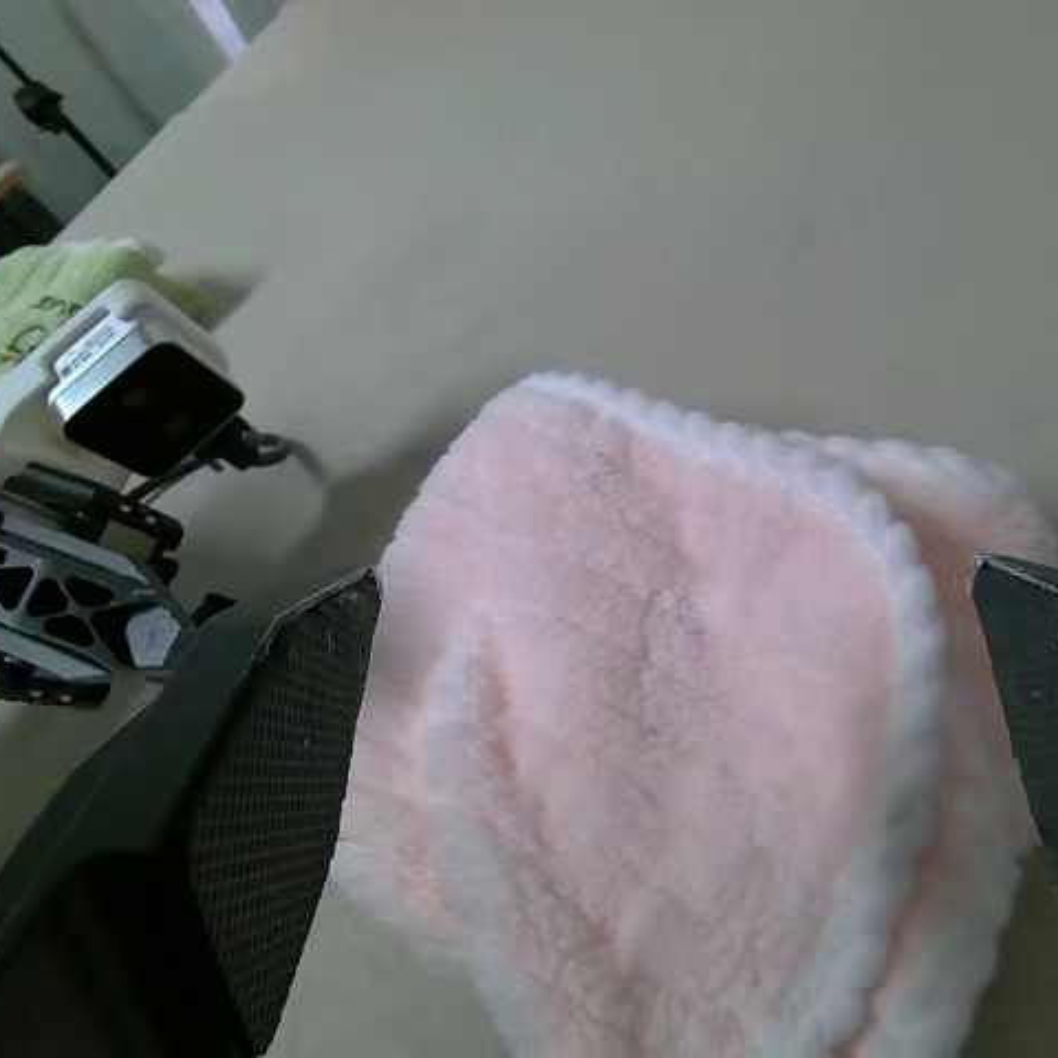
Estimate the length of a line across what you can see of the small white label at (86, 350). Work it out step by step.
Actual span ~ 2.4 cm
Edges: (58, 374), (125, 319)
Span in pixels = sqrt((125 - 58)**2 + (374 - 319)**2) = 87 px
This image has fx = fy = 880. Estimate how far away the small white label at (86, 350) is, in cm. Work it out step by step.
Distance from the camera = focal length * actual span / span in pixels = 880 * 2.4 / 87 = 24.3 cm
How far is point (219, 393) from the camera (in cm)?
26.6
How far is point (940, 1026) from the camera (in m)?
0.114
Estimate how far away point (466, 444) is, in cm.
21.8
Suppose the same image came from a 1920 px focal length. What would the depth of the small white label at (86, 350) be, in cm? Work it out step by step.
Distance from the camera = focal length * actual span / span in pixels = 1920 * 2.4 / 87 = 53.0 cm
